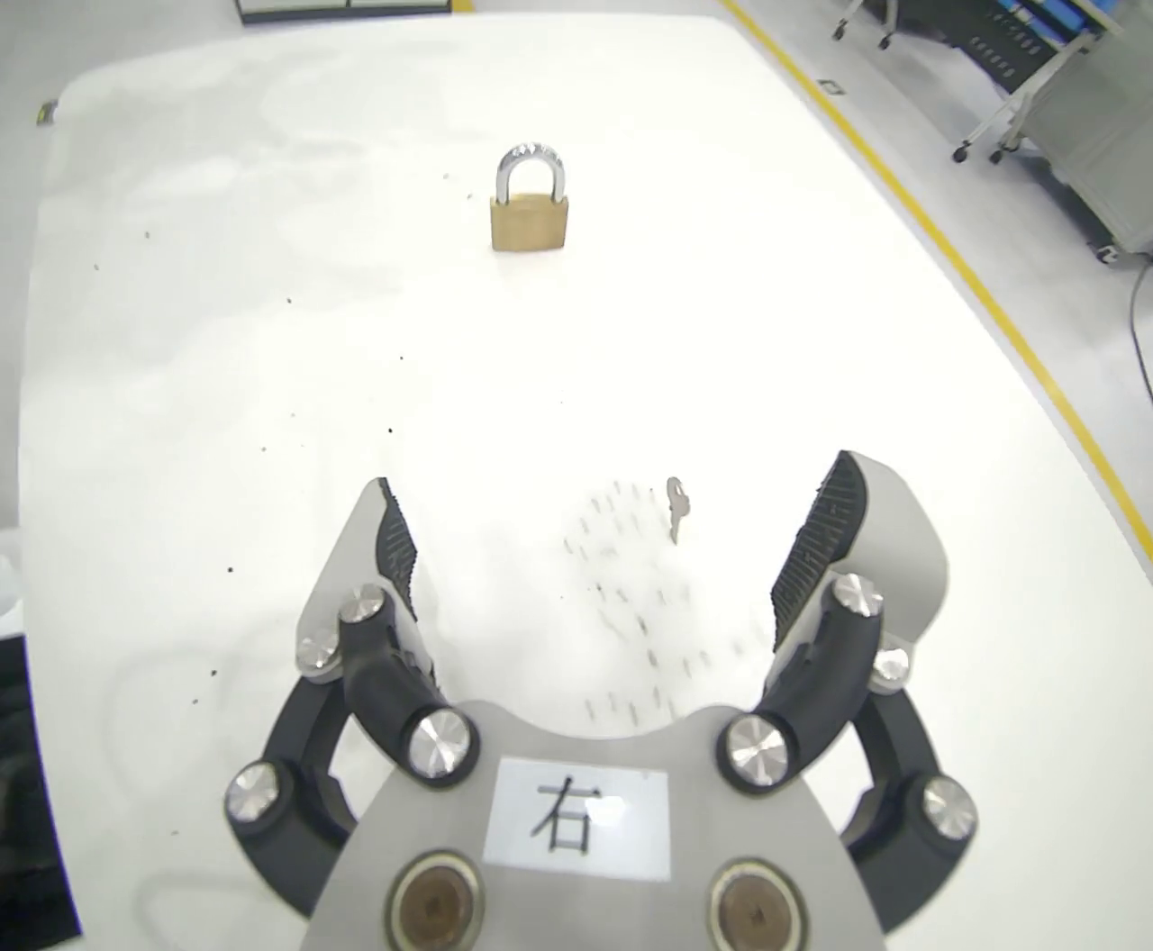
With y pointing up, when moving the mouse from the small key located at [674, 506] to the brass padlock, is the vertical offset positive or negative?

positive

In standard image coordinates, where y grows downward, which of the brass padlock or the small key located at [674, 506] has the larger y value?

the small key

